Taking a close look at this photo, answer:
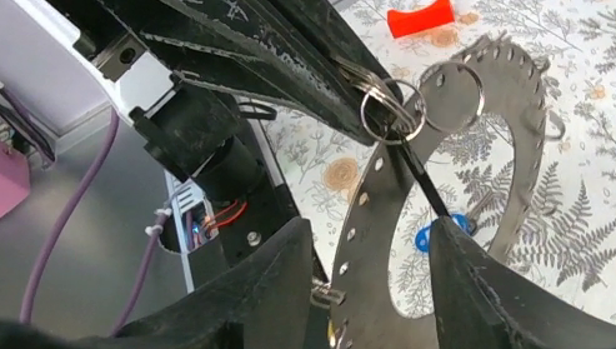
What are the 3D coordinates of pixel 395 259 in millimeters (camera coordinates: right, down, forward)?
(77, 74, 469)

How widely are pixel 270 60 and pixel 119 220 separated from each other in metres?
0.563

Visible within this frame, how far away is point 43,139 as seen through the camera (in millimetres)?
805

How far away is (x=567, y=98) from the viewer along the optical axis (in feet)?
1.584

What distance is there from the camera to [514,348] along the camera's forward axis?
0.062 metres

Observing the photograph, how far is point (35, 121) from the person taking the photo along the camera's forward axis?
2.637 feet

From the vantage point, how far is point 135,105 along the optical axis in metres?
0.477

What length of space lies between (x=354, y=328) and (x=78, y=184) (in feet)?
2.122

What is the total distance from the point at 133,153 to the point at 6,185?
17.4cm

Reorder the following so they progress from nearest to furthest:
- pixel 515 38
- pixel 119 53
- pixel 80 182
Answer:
pixel 119 53
pixel 515 38
pixel 80 182

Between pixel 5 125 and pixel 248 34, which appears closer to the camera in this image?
pixel 248 34

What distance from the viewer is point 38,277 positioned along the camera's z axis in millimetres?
658

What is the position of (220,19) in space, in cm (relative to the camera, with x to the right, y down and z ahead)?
(-2.2, -3.9, 13.9)

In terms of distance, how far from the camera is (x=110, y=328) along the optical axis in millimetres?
566

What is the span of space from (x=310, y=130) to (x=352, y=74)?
1.514 feet

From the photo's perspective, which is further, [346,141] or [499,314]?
[346,141]

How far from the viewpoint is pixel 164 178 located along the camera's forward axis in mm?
673

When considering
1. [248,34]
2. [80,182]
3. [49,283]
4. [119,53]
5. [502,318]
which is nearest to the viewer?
[502,318]

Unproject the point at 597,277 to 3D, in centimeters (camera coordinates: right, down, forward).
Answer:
(21.6, 7.7, 38.0)

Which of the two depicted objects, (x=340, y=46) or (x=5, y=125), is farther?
(x=5, y=125)

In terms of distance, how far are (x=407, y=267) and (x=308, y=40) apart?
34.2 centimetres

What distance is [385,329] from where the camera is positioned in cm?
18.7

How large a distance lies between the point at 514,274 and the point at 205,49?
0.361 ft
